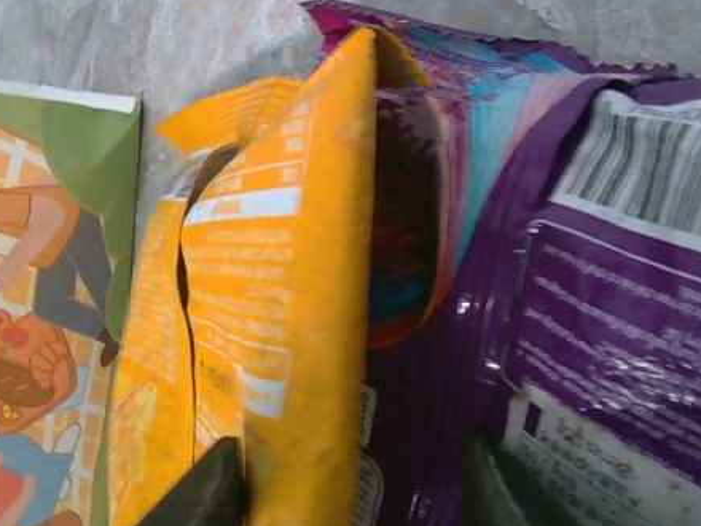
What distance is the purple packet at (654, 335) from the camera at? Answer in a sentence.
The range from the camera to the purple packet at (654, 335) is 0.072 m.
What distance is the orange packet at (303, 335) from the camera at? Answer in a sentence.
The range from the camera to the orange packet at (303, 335) is 0.081 m.
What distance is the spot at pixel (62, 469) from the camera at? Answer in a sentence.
The range from the camera to the spot at pixel (62, 469) is 0.229 m.
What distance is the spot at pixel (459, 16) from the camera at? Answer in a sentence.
The range from the camera to the spot at pixel (459, 16) is 0.122 m.
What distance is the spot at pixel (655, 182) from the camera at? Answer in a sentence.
The range from the camera to the spot at pixel (655, 182) is 0.074 m.
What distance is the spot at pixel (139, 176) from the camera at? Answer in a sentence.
The range from the camera to the spot at pixel (139, 176) is 0.228 m.
